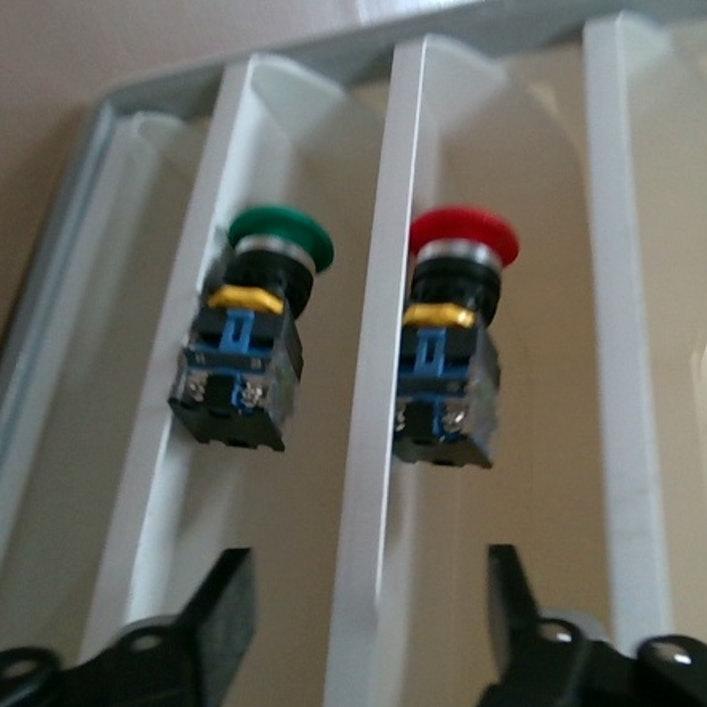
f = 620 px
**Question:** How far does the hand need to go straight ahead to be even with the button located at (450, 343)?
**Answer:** 25 millimeters

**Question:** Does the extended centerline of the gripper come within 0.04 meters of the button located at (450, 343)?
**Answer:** no

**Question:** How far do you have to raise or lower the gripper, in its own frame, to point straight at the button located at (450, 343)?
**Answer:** up 60 millimeters

